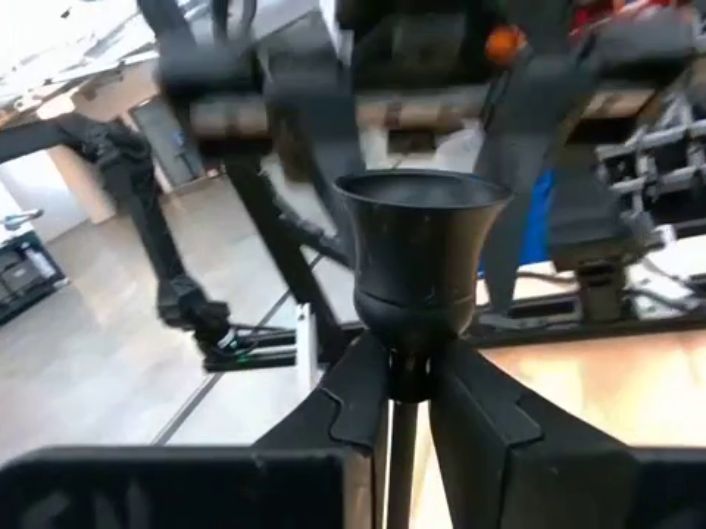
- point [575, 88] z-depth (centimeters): 15.2
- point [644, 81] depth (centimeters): 16.4
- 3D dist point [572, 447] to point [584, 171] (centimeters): 47.5
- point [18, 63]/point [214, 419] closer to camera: point [214, 419]
